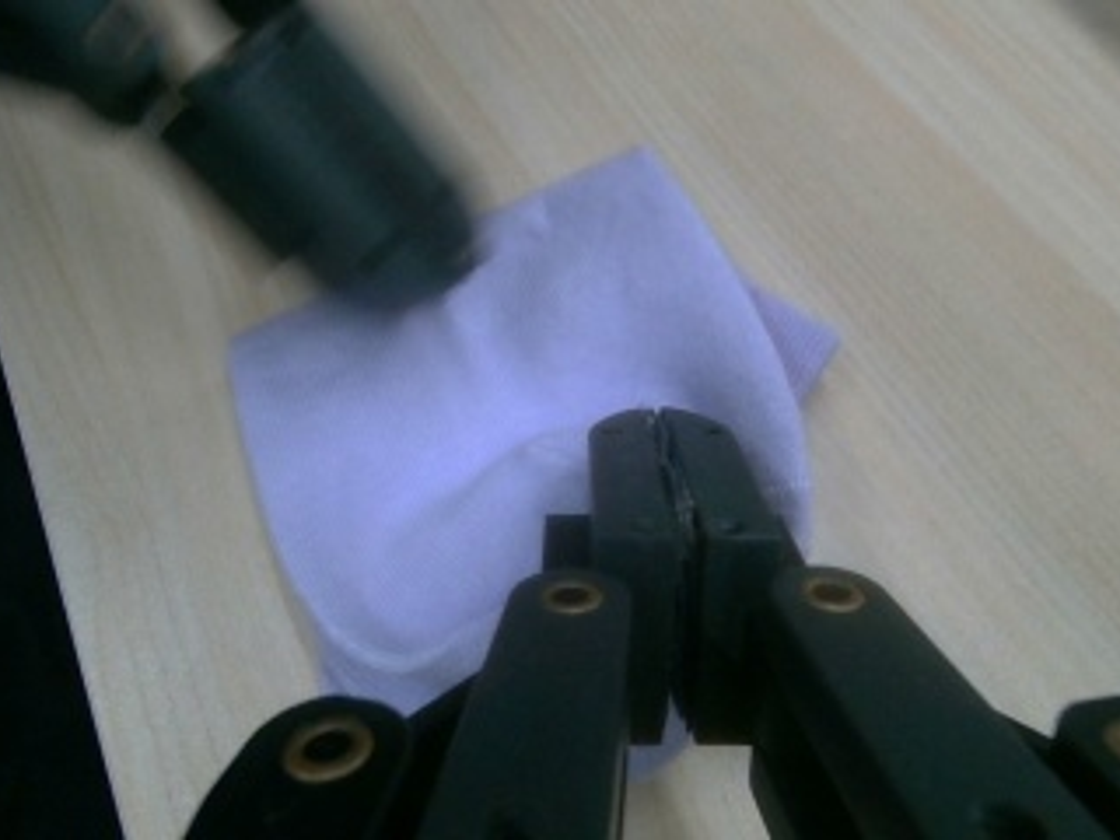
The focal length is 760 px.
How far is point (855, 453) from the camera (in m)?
0.135
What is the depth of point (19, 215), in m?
0.161
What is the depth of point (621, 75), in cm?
17.3
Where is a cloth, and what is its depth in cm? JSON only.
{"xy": [421, 435], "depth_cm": 13.2}
